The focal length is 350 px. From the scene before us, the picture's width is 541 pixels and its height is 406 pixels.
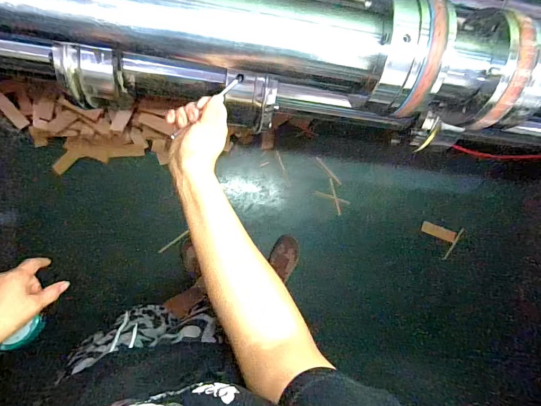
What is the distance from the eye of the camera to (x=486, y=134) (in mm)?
1041

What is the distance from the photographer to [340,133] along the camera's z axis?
128.8 centimetres

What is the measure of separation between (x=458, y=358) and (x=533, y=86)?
6.572ft

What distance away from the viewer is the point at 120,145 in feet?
4.107

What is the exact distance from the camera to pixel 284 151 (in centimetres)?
133.5

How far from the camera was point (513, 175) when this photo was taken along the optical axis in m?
1.000

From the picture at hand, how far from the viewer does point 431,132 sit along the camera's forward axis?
0.527 m

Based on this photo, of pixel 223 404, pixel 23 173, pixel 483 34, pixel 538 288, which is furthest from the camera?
pixel 538 288

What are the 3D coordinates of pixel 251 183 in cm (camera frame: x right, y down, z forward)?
(-7.1, -7.4, 132.0)

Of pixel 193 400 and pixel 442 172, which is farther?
pixel 442 172

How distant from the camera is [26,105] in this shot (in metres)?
1.167

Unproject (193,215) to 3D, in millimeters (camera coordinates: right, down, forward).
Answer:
(-92, 16, 421)

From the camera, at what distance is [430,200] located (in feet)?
4.009

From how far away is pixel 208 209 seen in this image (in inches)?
16.21

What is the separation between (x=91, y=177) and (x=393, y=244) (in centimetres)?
115.2

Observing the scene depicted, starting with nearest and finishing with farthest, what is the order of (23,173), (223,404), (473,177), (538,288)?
(223,404) → (473,177) → (23,173) → (538,288)

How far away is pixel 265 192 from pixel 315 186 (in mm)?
200

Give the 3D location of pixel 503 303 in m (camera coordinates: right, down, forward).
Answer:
(1.178, 0.508, 1.785)

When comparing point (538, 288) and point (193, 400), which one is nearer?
point (193, 400)

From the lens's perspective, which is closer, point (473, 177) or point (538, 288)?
point (473, 177)

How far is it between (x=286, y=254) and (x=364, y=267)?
14.38 inches

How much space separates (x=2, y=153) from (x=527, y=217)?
66.96 inches

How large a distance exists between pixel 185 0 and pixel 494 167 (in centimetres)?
96.0
